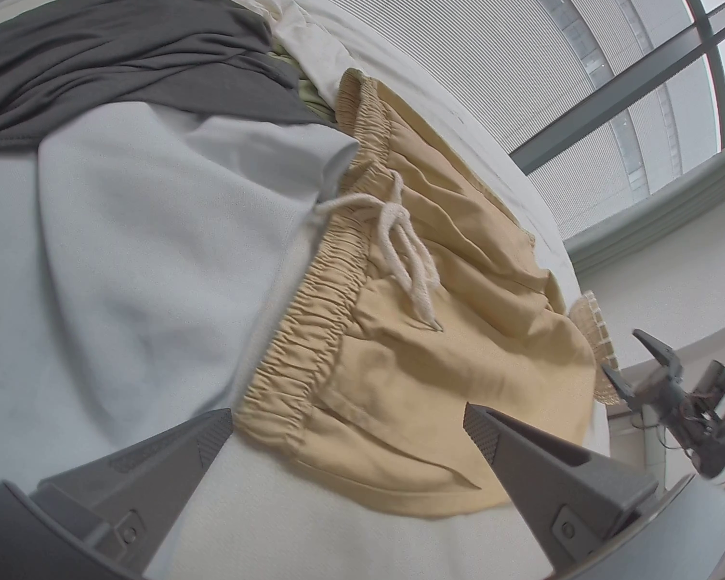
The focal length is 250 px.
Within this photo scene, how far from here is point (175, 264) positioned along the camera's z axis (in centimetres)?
7.7

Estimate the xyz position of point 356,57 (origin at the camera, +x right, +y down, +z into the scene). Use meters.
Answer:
(-0.003, -0.391, 0.321)

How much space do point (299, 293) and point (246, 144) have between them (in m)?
0.082

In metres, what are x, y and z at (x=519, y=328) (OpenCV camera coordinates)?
(0.142, 0.035, 0.205)

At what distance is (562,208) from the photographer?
128.0cm

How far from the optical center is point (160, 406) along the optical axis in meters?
0.065

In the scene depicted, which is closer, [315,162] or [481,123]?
[315,162]

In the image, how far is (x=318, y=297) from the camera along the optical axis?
0.114 m

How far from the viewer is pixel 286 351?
99 mm

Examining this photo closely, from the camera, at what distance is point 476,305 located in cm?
19.3

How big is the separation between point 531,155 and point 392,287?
1.475 meters

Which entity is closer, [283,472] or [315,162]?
[283,472]

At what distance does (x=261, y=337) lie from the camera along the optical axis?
4.20 inches

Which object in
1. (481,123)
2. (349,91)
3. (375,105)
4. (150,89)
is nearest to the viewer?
(150,89)

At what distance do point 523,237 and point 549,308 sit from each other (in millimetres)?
249

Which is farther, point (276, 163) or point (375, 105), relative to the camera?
point (375, 105)

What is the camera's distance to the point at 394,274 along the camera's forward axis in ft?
0.449

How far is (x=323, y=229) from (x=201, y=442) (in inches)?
4.94

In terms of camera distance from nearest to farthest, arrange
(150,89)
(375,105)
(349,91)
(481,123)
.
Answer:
1. (150,89)
2. (375,105)
3. (349,91)
4. (481,123)

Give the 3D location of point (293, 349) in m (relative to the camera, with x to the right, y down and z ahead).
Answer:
(-0.029, 0.025, 0.100)

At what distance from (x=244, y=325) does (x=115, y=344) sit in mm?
50

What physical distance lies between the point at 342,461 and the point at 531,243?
1.753ft

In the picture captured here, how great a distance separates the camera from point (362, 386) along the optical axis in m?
0.111
